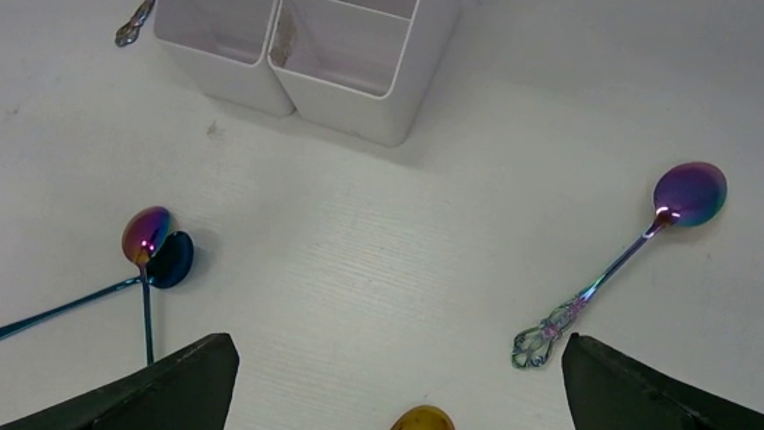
If the robot picked up the purple-bowled spoon located at column 690, row 193, it would carry it to the blue spoon located at column 168, row 268 by moving it to the left in the frame.
Left/right direction to push the white compartment container located at column 351, row 34 to the blue spoon located at column 168, row 268: left.
In image terms, the vertical direction the white compartment container located at column 351, row 34 must move to reach the blue spoon located at column 168, row 268 is down.
